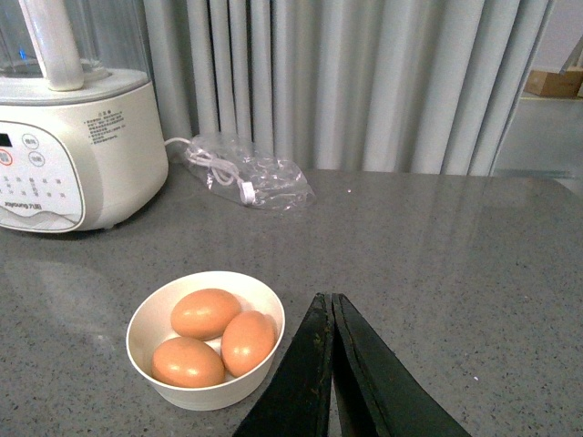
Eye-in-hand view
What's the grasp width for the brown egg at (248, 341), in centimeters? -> 4.7 cm.
